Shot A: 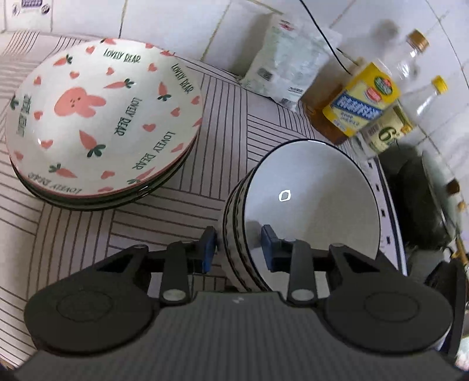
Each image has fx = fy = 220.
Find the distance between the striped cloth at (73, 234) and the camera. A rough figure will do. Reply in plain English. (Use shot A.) The depth is 6 inches.
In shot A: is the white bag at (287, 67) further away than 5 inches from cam yes
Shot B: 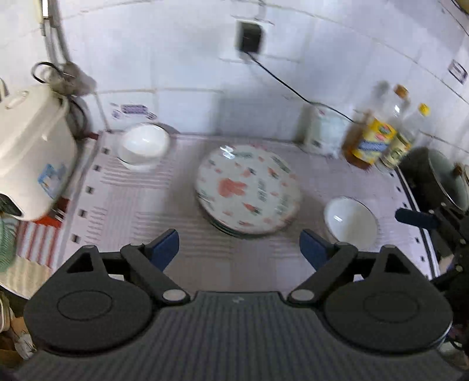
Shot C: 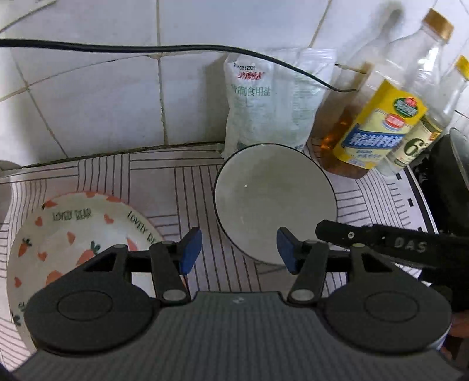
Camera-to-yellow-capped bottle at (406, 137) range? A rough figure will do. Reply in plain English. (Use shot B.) Approximately 18 inches.
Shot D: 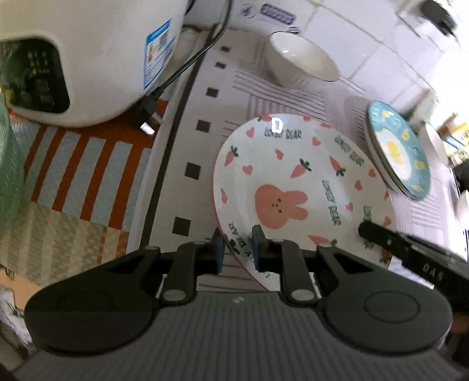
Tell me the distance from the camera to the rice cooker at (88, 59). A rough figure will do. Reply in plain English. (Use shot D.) Maybe 4 inches.
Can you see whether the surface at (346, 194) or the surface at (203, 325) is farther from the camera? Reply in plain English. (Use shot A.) The surface at (346, 194) lies farther out.
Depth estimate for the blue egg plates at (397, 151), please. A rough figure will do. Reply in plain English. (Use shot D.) I'd say 12 inches.
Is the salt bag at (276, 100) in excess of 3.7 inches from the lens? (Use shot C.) yes
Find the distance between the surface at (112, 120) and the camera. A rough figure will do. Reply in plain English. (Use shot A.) Roughly 7 inches from the viewpoint.
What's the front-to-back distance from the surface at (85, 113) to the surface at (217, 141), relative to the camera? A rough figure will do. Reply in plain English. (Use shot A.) 3 inches, approximately.
